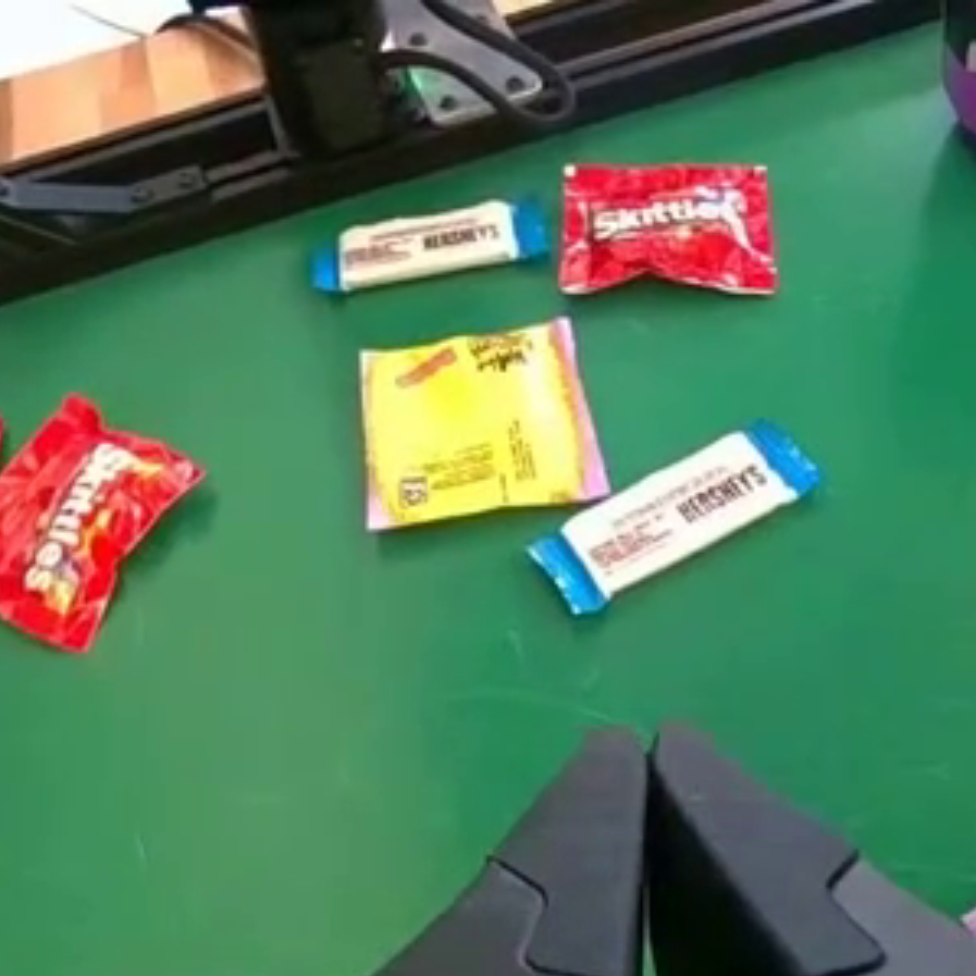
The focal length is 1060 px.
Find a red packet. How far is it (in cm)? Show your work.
Position in the image: (63, 517)
Opposite edges: (3, 618), (124, 436)
Apparent size = sqrt((124 - 3)^2 + (618 - 436)^2) = 219 px
Real size ≈ 7.4 cm
Depth = focal length * real size / apparent size = 1060 * 7.4 / 219 = 35.8 cm
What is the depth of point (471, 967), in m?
0.06
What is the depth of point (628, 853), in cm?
7.6
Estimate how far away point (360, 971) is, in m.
0.28
